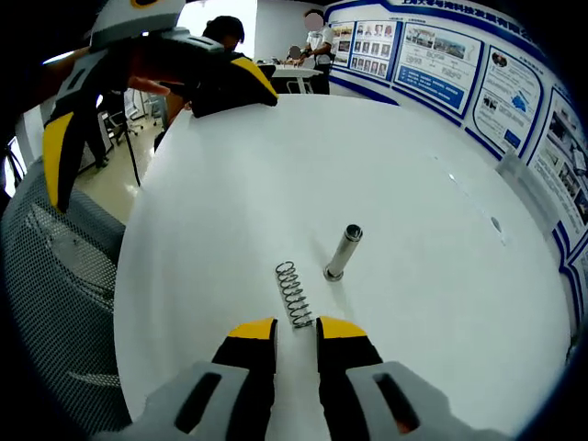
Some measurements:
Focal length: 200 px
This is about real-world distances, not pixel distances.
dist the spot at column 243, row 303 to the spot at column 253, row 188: 13.6 centimeters.
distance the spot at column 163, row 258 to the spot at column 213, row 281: 6.1 centimeters.
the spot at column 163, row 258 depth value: 15.3 centimeters.
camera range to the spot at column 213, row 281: 14.7 centimeters.
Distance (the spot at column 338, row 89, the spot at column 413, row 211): 414.6 centimeters.
